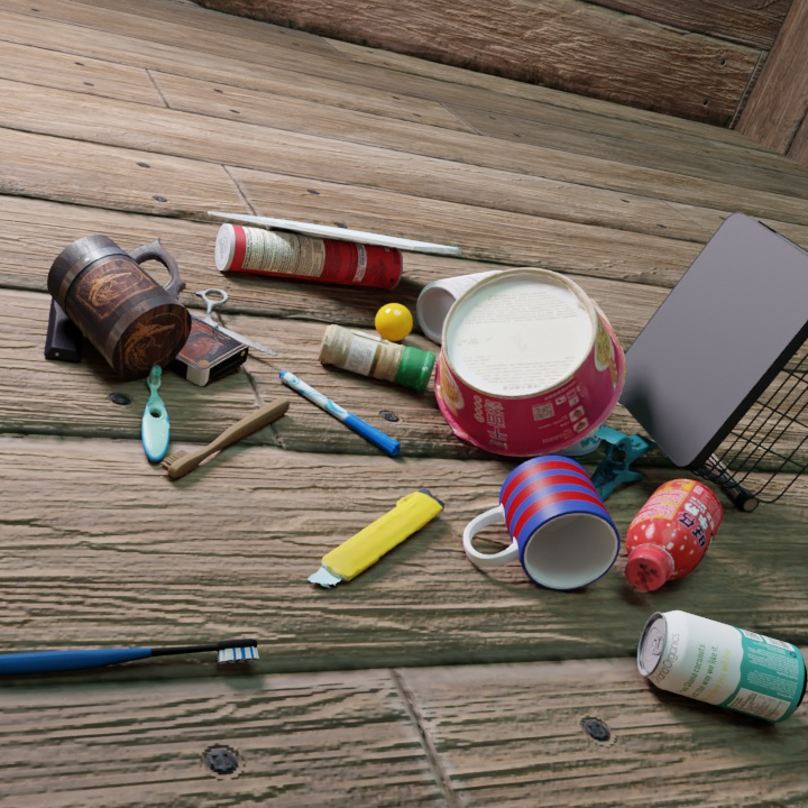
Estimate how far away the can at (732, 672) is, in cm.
70.6
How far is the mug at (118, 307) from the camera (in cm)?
89.7
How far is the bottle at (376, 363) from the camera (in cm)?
100.6
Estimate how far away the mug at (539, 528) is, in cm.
79.4
